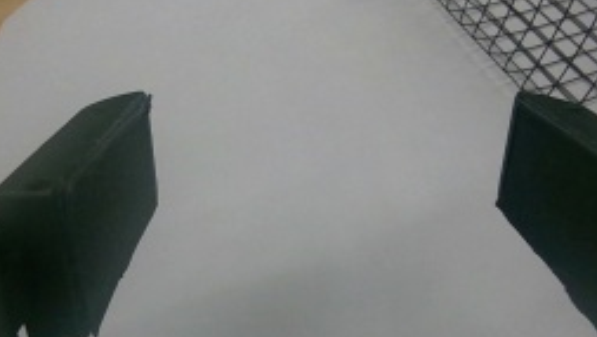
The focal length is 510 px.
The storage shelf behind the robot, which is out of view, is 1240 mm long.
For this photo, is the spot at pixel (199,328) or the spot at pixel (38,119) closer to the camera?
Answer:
the spot at pixel (199,328)
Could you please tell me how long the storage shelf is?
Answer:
1240 mm
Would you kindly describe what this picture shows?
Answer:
A plain white or pale grey surface is seen between two dark gripper fingers, with part of a black wire mesh object at the top right and a small tan patch at the top left.
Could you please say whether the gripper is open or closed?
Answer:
The gripper is open, with a wide gap between its fingers.
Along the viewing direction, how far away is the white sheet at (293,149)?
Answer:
215 mm
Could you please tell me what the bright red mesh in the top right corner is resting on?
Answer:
The mesh is actually black rather than red, and it appears to rest on the pale surface.
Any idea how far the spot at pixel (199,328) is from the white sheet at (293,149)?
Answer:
82 mm
